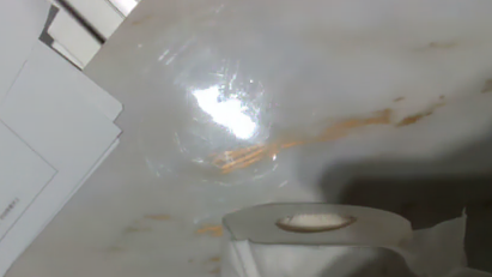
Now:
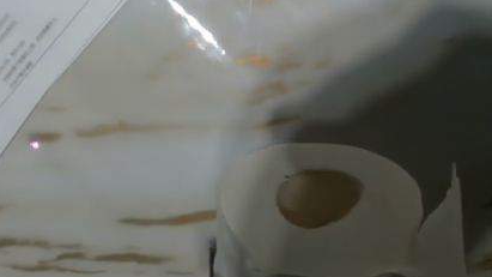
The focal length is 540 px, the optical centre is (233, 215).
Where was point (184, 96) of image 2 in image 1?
[147, 266]
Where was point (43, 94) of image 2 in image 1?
[7, 269]
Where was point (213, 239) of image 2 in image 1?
out of view
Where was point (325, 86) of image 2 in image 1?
hidden
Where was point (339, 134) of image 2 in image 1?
out of view
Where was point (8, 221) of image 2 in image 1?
out of view
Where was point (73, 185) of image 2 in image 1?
out of view
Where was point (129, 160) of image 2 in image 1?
out of view
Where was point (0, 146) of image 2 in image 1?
out of view
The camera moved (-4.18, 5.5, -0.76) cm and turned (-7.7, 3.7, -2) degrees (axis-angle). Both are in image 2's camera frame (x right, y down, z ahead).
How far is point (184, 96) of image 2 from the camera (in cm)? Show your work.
Same point in image 1: (147, 266)
Lens distortion: small
Corrected for the turn = (147, 266) rotated by (7.7, -3.7, 2) degrees = (111, 190)
Parallax in y = 190 - 96 = 94 px
Pixels from centre = 190 - 215 = -25 px
Depth = (focal length * move down - pixels from centre * move ahead) / parallax = (540 * 5.5 - (-25) * (-0.76)) / 94 = (2970 - 19) / 94 = 2951 / 94 = 31.4 cm
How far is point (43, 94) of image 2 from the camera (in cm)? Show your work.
Same point in image 1: (7, 269)
Lens distortion: small
Corrected for the turn = (7, 269) rotated by (7.7, -3.7, 2) degrees = (-35, 188)
Parallax in y = 188 - 94 = 94 px
Pixels from centre = 188 - 215 = -27 px
Depth = (focal length * move down - pixels from centre * move ahead) / parallax = (540 * 5.5 - (-27) * (-0.76)) / 94 = (2970 - 20.52) / 94 = 2949.48 / 94 = 31.4 cm
